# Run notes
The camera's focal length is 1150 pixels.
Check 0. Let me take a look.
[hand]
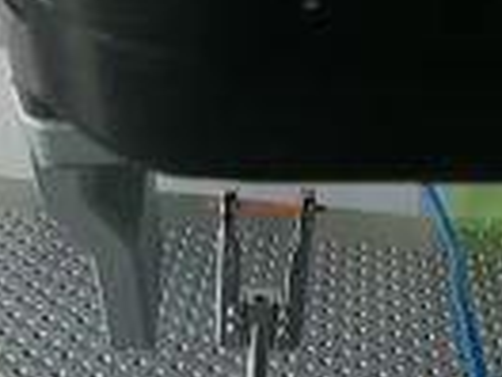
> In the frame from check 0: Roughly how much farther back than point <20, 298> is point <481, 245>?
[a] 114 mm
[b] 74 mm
a
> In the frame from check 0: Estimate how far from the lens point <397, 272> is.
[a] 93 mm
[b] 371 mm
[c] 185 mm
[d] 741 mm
d
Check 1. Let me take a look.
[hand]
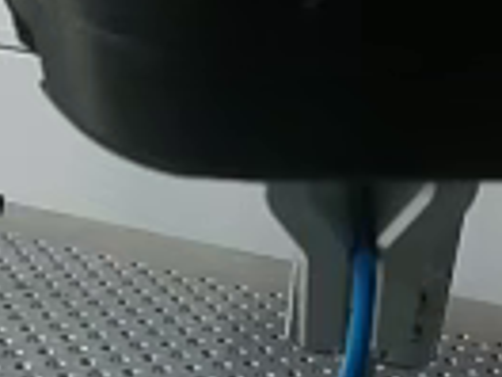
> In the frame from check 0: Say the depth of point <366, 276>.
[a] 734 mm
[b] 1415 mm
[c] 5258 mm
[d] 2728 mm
a
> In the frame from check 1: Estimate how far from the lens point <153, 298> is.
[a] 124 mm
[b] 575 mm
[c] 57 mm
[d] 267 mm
b
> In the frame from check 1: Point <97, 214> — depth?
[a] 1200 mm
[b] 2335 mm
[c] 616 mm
a
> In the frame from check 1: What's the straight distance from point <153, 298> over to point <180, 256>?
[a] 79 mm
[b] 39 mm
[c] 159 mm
a
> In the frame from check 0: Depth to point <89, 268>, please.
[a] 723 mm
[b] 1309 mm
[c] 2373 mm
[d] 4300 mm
a
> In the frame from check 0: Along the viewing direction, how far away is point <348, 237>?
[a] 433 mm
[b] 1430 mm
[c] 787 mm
c
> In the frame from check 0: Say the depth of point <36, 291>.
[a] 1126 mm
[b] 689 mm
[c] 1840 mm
b
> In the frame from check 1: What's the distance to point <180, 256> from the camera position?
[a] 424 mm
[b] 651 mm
b
